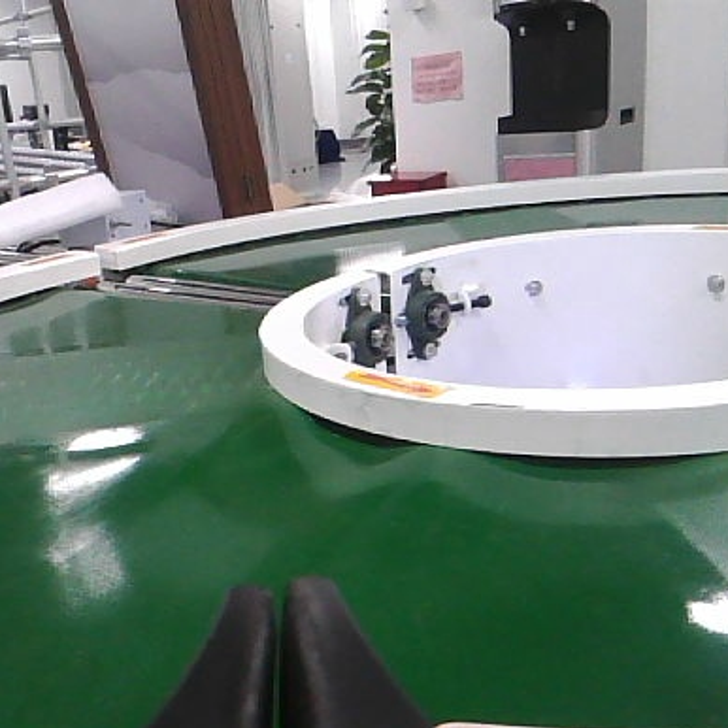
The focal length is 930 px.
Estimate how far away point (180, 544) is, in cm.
54.5
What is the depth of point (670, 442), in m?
0.566
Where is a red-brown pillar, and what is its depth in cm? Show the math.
Position in the image: (225, 97)
Endpoints: (198, 111), (251, 99)
Size in the image = sqrt((251 - 198)**2 + (111 - 99)**2) = 54 px
Real size ~ 12.0 cm
Depth = focal length * real size / size in the image = 930 * 12.0 / 54 = 206.7 cm
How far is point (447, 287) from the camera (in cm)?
108.7
